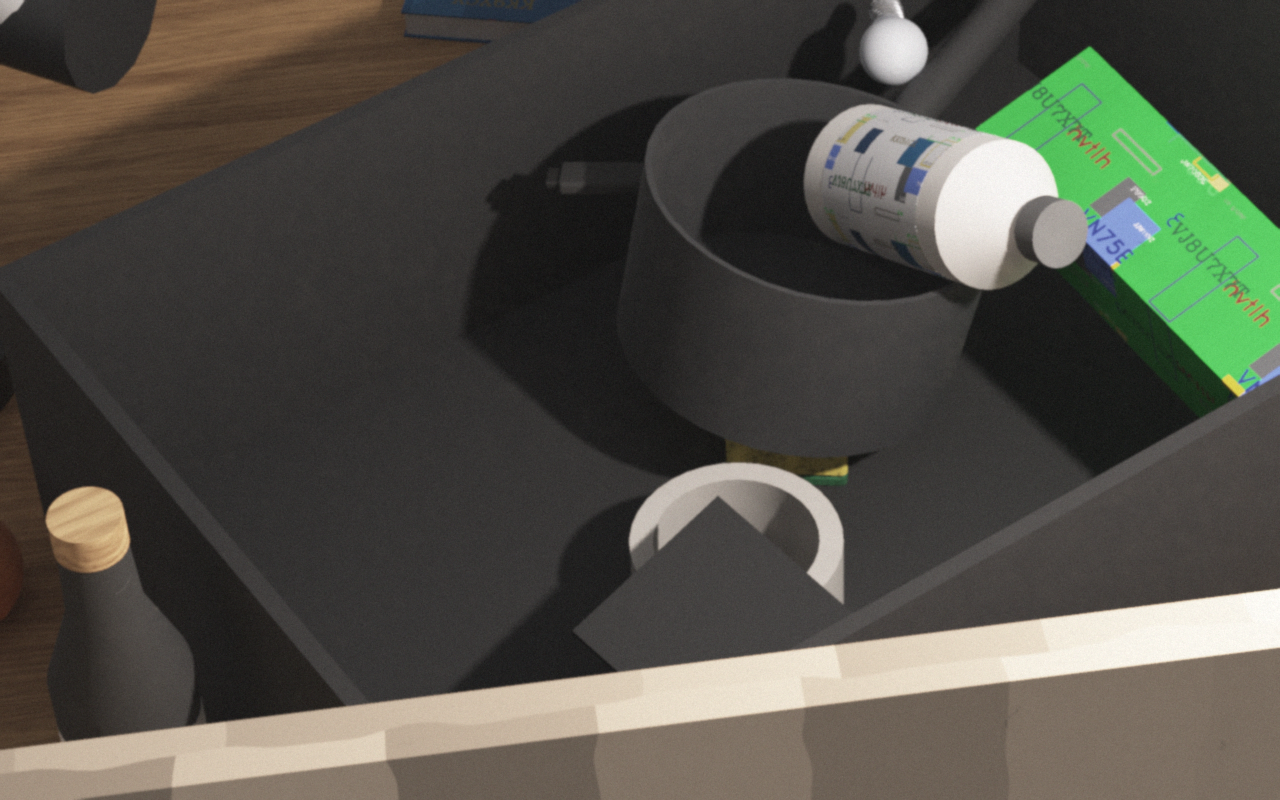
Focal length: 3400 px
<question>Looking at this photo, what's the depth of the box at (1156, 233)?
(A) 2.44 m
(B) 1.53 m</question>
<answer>(B)</answer>
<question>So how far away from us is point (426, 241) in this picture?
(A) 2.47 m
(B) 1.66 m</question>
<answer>(B)</answer>
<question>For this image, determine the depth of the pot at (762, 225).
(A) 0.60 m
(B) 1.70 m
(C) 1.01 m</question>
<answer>(B)</answer>
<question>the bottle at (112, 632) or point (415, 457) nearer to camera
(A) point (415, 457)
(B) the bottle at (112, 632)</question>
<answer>(B)</answer>
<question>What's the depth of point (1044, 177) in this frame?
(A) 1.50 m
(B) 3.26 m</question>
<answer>(A)</answer>
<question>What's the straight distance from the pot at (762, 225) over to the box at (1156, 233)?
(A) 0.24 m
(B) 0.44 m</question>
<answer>(A)</answer>
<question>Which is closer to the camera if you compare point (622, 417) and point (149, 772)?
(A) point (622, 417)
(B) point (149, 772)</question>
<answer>(B)</answer>
